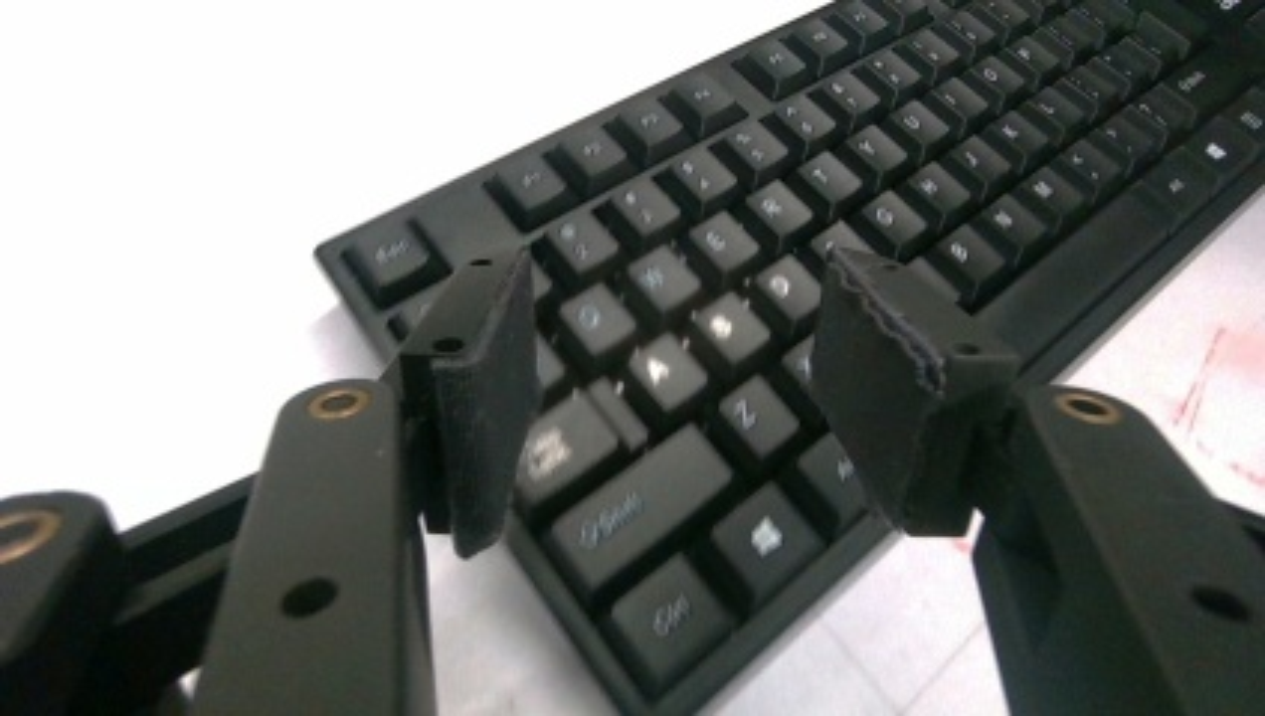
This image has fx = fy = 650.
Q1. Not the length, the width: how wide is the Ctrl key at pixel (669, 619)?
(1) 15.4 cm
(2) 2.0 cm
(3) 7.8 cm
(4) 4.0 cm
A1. (2) 2.0 cm

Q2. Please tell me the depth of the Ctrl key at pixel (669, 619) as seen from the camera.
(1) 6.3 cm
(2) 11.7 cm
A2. (2) 11.7 cm

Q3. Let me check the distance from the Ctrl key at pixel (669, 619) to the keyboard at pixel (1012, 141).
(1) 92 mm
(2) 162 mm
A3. (2) 162 mm

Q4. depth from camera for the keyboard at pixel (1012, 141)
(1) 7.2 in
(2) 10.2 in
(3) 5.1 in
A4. (1) 7.2 in

